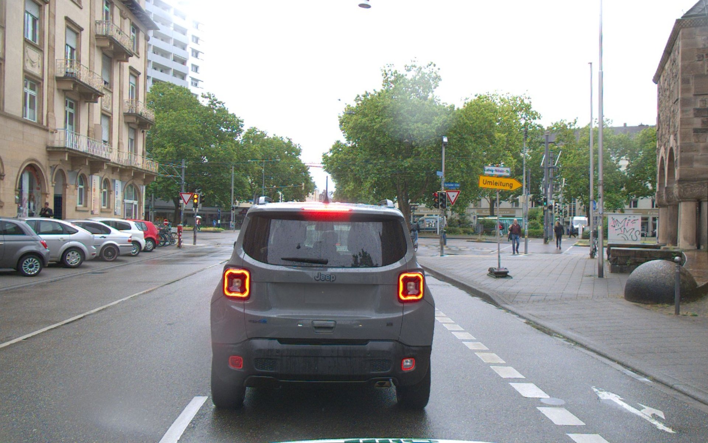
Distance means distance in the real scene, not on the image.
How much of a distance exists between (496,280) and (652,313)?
18.2 feet

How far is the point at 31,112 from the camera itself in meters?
28.9

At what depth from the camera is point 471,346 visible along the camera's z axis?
300 inches

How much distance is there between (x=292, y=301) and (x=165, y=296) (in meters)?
9.16

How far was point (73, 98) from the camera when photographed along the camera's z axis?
32.9 metres

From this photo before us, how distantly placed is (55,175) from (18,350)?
26176 millimetres

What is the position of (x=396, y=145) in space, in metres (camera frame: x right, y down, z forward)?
(4.62, -8.65, 74.81)

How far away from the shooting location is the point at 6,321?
932cm

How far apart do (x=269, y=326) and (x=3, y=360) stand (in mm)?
4160

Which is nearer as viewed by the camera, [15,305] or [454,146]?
[15,305]

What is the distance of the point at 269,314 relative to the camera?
170 inches

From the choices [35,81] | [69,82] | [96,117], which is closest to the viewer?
[35,81]

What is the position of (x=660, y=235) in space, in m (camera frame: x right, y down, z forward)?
(11.15, 0.62, 22.11)

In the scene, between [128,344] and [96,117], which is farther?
[96,117]

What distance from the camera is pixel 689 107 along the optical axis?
645 inches

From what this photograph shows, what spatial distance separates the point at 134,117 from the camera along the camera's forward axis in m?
40.9

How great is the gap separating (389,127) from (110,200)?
1542 inches

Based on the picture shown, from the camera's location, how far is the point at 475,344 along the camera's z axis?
7728mm

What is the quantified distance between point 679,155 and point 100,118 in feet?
106

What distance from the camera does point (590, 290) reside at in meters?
12.8

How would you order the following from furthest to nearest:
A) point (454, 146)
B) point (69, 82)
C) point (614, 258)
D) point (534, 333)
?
1. point (454, 146)
2. point (69, 82)
3. point (614, 258)
4. point (534, 333)

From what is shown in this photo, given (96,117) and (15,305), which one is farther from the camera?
(96,117)

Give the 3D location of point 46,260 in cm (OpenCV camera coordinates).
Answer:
(-867, 113, 1650)
